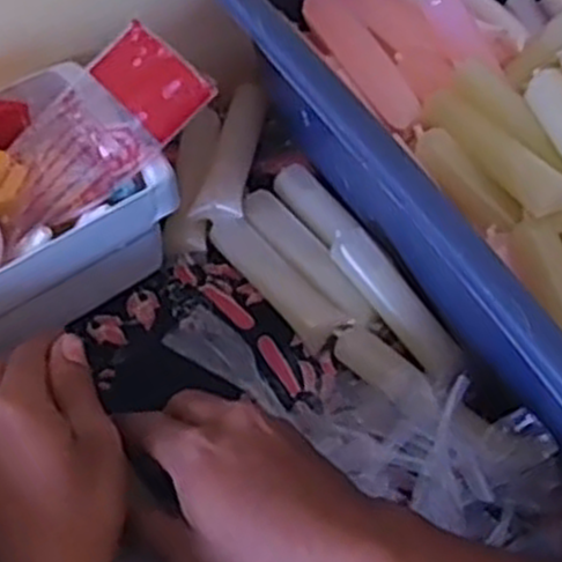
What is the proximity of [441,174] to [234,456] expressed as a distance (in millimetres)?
205

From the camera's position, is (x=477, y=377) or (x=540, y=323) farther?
(x=477, y=377)

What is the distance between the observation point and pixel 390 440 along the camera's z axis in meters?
0.498

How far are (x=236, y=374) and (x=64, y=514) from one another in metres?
0.155

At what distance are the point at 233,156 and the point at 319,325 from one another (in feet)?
0.430

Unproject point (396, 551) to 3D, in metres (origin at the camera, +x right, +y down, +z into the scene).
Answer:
(0.051, 0.120, 0.393)

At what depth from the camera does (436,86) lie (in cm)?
56.1

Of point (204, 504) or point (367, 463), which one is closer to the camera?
point (204, 504)

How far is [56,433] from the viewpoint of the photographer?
0.427m

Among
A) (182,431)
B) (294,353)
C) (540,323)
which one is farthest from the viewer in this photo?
(294,353)

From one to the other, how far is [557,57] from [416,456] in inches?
10.75

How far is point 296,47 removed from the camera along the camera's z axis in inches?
19.53

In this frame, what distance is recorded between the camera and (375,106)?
0.561 metres

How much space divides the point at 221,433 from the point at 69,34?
253mm

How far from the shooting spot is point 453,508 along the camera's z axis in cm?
46.4

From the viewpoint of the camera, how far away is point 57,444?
422 millimetres

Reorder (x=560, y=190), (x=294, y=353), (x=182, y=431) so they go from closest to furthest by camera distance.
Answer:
(x=182, y=431) < (x=560, y=190) < (x=294, y=353)

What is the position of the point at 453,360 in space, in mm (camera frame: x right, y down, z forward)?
(102, 47, 530)

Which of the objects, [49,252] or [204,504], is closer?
[204,504]

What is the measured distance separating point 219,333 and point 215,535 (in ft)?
0.562

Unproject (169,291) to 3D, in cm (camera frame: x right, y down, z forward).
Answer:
(-6.9, 0.8, 57.9)

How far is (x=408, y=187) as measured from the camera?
446 mm

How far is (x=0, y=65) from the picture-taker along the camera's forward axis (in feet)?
1.762
